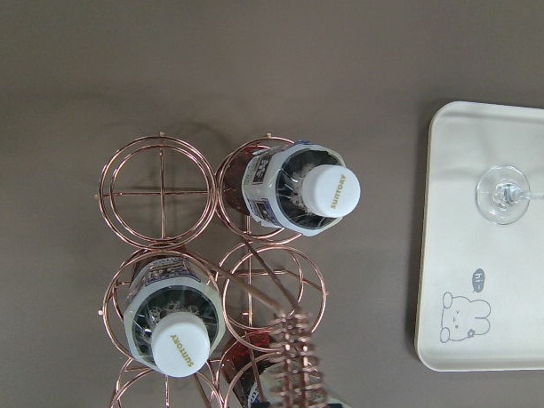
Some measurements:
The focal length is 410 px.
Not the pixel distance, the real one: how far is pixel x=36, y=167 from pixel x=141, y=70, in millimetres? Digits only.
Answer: 142
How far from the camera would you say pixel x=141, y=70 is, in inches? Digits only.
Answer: 16.5
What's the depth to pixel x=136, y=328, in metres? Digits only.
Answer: 0.252
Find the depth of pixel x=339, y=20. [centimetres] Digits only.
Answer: 44.9
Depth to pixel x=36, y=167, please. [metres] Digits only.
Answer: 0.407
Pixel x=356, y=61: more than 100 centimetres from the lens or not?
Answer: no
